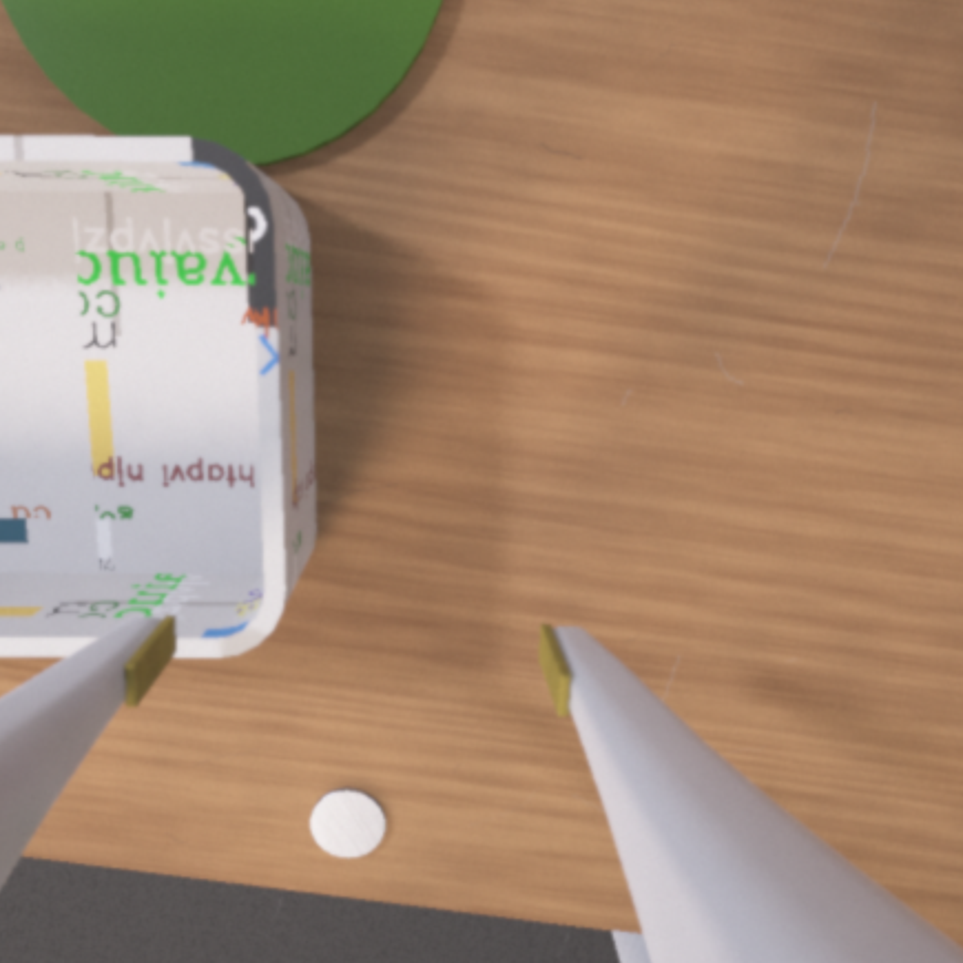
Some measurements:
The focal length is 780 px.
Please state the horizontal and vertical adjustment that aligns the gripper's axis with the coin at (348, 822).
Left 0.008 metres / down 0.076 metres.
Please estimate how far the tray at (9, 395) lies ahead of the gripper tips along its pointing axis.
0.051 metres.
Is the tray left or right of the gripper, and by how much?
Left 0.089 metres.
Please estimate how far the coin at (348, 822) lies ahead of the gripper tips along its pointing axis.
0.052 metres.
